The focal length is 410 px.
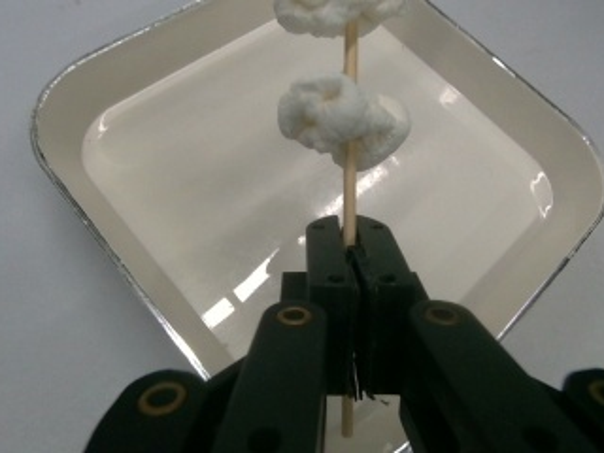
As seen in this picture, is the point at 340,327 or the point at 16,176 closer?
the point at 340,327

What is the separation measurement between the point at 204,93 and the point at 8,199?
0.242 feet

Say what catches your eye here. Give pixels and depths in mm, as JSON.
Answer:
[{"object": "skewer", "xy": [350, 178], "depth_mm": 96}, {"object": "tray", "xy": [89, 227], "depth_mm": 110}]

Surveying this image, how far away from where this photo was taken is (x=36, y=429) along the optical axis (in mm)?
105

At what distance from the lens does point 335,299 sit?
0.079 m

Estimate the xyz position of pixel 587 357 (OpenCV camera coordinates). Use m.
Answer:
(0.094, 0.043, 0.133)

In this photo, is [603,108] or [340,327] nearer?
[340,327]

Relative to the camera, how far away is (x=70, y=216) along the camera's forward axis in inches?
5.07

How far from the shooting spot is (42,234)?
0.125m

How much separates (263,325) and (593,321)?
12.7 centimetres

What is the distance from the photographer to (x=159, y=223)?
5.12 inches

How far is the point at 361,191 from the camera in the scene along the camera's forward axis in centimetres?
14.3

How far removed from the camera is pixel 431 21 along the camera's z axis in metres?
0.162

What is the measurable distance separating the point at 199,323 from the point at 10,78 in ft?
0.375

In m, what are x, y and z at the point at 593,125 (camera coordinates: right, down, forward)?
(0.125, -0.043, 0.174)

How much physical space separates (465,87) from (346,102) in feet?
0.334

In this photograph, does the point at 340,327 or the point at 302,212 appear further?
the point at 302,212

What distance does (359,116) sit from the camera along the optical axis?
3.42 inches
